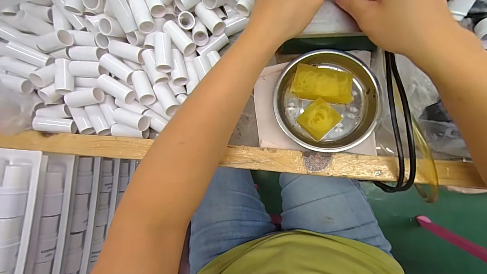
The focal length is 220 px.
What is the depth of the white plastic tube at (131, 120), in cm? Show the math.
Endpoints: (112, 113), (149, 126)
Real span ≈ 5.2 cm
Span in pixels = √((149 − 112)² + (126 − 113)²) = 39 px
Depth = focal length × real span / span in pixels = 220 × 5.2 / 39 = 29.3 cm
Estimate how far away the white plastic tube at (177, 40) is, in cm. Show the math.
Endpoints: (165, 22), (192, 52)
Real span ≈ 5.5 cm
Span in pixels = √((192 − 165)² + (52 − 22)²) = 40 px
Depth = focal length × real span / span in pixels = 220 × 5.5 / 40 = 30.2 cm
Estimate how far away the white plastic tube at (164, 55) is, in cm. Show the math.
Endpoints: (161, 32), (165, 73)
Real span ≈ 5.3 cm
Span in pixels = √((165 − 161)² + (73 − 32)²) = 41 px
Depth = focal length × real span / span in pixels = 220 × 5.3 / 41 = 28.4 cm
